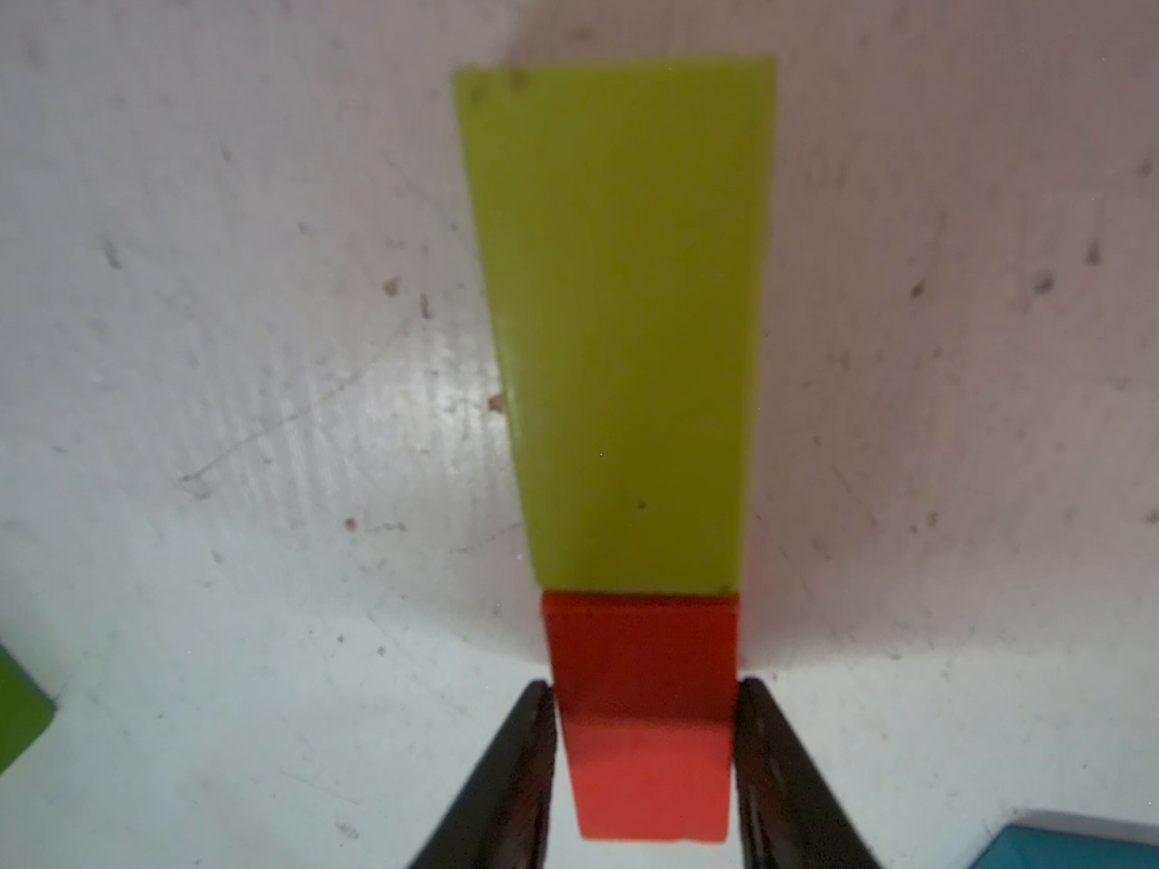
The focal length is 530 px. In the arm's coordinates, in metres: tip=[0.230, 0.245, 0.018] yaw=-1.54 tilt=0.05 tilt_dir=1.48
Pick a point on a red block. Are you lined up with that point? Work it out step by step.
Red block: at (647, 780)
Where the gripper would land: (656, 709)
Offset right in the picture: about -0.001 m
Offset up in the picture: about -0.012 m
Picture right, in the arm's axes = (cos(yaw), sin(yaw)) = (cos(-1.54), sin(-1.54)) = (0.031, -1.000)
Picture up, in the arm's axes = (-sin(yaw), cos(yaw)) = (1.000, 0.031)
Move = offset right * picture right + offset up * picture up = -0.001 * (0.031, -1.000) + (-0.012) * (1.000, 0.031) = (-0.012, 0.001) m
Goal = tip + move = (0.230, 0.245) + (-0.012, 0.001) = (0.218, 0.246) m
Length of the move = sqrt((-0.012)^2 + 0.001^2) = 0.012 m
Lined up (within 0.02 m)? 0.012 < 0.02, so yes
